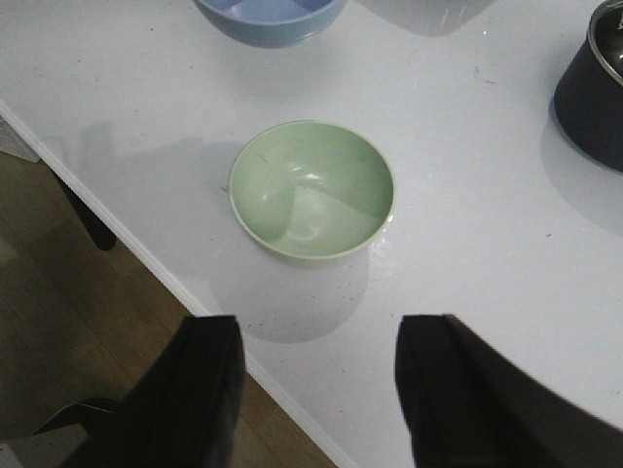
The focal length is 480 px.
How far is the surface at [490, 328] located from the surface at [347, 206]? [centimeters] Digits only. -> 15.3
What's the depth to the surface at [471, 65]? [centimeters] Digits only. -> 54.3
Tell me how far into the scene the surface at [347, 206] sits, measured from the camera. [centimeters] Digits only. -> 41.5
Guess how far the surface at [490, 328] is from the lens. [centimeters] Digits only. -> 39.0
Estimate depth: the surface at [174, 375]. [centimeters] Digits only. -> 9.0
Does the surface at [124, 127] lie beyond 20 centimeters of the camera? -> Yes
